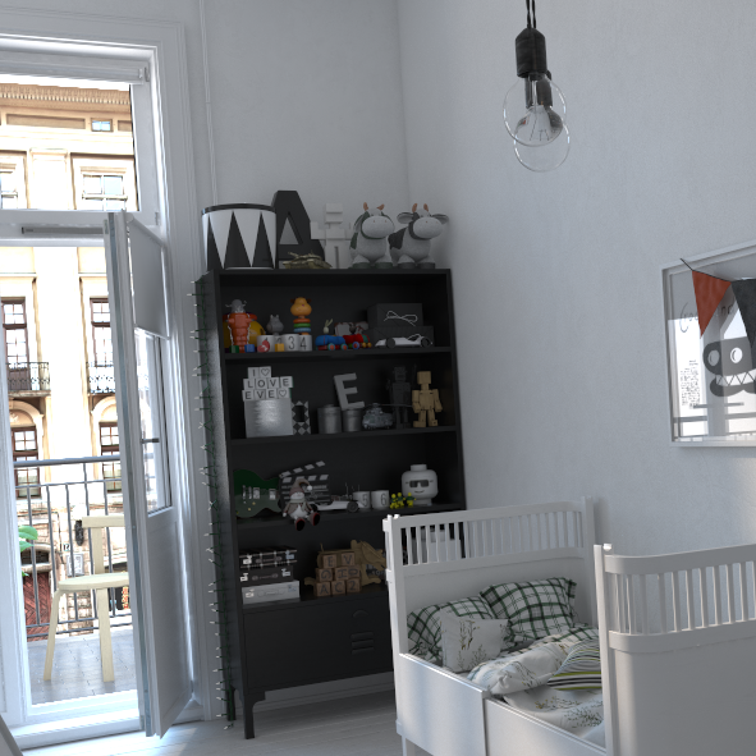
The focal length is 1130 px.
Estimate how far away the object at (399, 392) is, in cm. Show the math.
Endpoints: (401, 365), (398, 428)
Actual size ≈ 24.8 cm
Apparent size = sqrt((401 - 398)^2 + (428 - 365)^2) = 63 px
Distance from the camera = focal length * actual size / apparent size = 1130 * 24.8 / 63 = 444.8 cm
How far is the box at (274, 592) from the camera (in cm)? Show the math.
Endpoints: (242, 595), (299, 588)
Actual size ≈ 21.5 cm
Apparent size = sqrt((299 - 242)^2 + (595 - 588)^2) = 57 px
Distance from the camera = focal length * actual size / apparent size = 1130 * 21.5 / 57 = 426.2 cm
